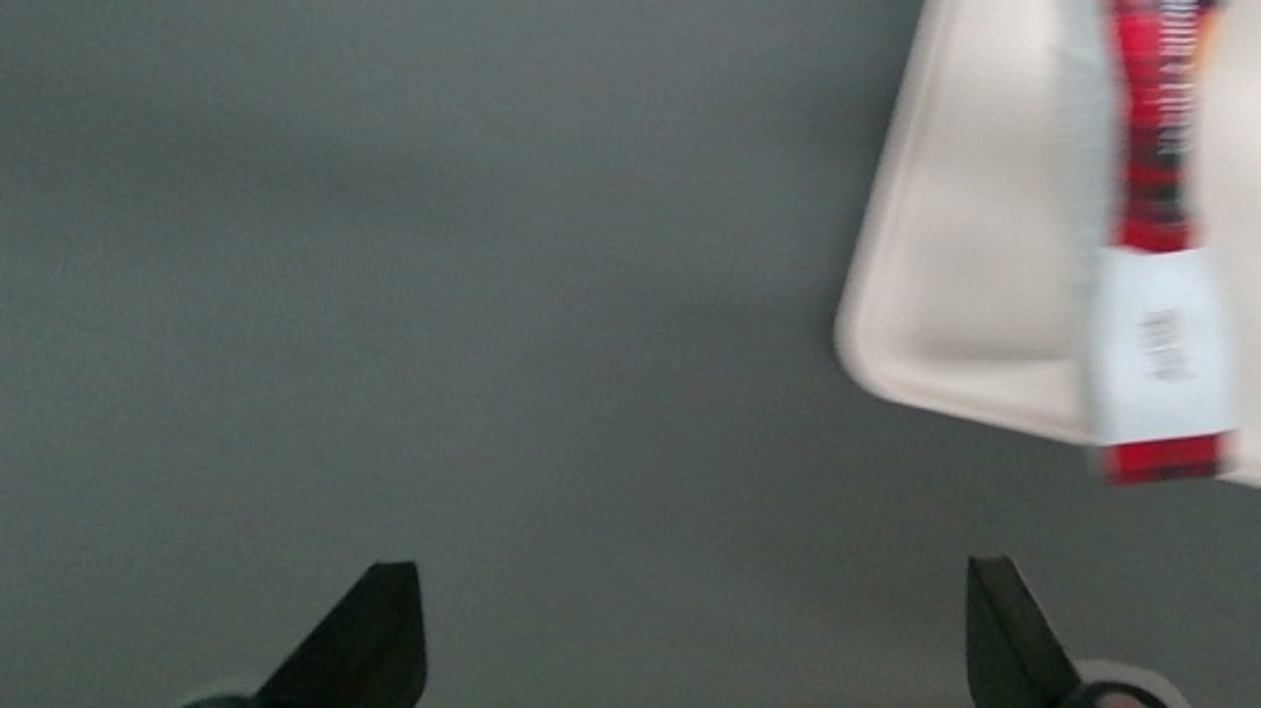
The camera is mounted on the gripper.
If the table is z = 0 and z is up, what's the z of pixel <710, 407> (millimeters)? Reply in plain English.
Pixel <710, 407> is 0 mm above the table.
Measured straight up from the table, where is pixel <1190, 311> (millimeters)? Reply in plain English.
Pixel <1190, 311> is 25 mm above the table.
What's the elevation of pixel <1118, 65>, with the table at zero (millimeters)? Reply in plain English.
Measured up from the table, pixel <1118, 65> is at 22 mm.
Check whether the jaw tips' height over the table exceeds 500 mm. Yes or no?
No
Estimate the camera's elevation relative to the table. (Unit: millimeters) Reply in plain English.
The camera is 383 mm above the table.
